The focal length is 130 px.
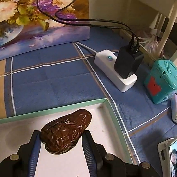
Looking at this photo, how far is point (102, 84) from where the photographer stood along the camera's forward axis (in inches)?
11.24

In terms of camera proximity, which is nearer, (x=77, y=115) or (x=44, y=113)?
(x=77, y=115)

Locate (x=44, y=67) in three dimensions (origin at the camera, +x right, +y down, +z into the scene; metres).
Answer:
(-0.105, -0.052, 0.291)

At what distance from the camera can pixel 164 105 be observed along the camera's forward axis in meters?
0.28

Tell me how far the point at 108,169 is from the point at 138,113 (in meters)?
0.21

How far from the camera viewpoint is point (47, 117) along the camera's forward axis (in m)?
0.21

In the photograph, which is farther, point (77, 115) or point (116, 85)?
point (116, 85)

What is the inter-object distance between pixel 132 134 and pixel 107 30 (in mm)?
393

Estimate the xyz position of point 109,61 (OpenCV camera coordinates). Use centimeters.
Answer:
(5.2, -6.6, 29.7)

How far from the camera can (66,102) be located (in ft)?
0.80

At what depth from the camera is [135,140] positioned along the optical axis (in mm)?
220

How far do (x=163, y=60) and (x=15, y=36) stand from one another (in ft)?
1.24

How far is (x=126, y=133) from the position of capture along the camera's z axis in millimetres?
225

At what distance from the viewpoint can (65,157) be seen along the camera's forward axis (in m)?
0.18

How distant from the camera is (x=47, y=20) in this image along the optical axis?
291mm

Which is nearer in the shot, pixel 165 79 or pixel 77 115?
pixel 77 115

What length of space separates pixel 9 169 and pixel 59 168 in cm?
14.5

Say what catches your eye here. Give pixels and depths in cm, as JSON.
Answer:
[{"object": "wrinkled brown date", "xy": [65, 130], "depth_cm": 10.3}]
